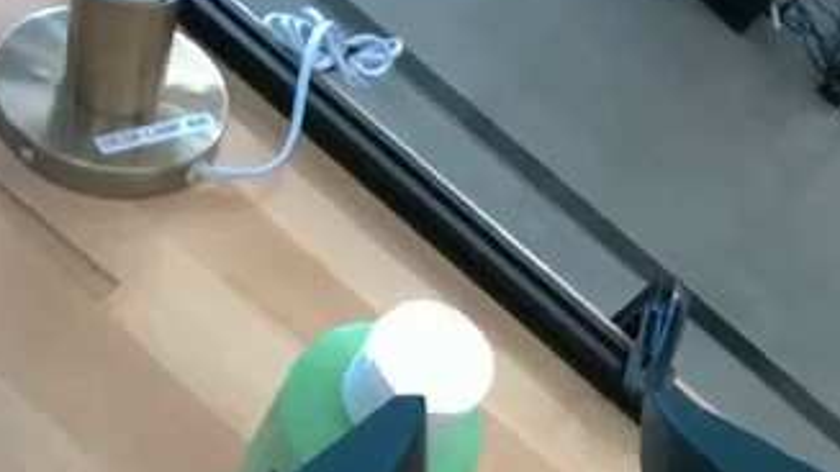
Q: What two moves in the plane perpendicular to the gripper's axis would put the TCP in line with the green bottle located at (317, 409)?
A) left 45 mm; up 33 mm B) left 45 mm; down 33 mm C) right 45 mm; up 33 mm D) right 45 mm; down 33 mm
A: B
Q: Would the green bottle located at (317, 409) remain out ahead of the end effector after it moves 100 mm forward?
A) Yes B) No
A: B
